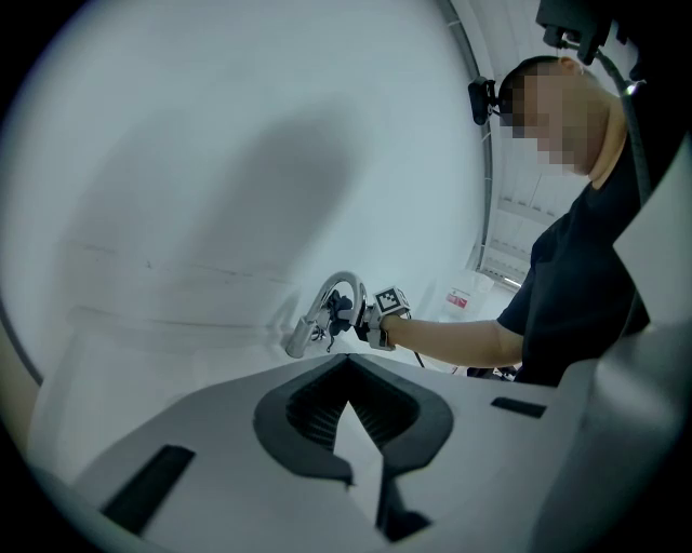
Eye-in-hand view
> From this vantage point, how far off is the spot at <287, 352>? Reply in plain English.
The z-distance from the camera to the spot at <287, 352> is 40 centimeters.
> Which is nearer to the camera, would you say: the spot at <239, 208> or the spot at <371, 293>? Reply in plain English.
The spot at <239, 208> and the spot at <371, 293> differ in depth, and the closer of them is the spot at <239, 208>.
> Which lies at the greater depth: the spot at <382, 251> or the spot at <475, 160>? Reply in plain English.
Comparing how far the spot at <382, 251> and the spot at <475, 160> are from the camera, the farther is the spot at <475, 160>.
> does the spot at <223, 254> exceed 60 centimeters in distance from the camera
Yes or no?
No.
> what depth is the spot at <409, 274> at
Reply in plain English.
The spot at <409, 274> appears at a camera distance of 86 centimeters.
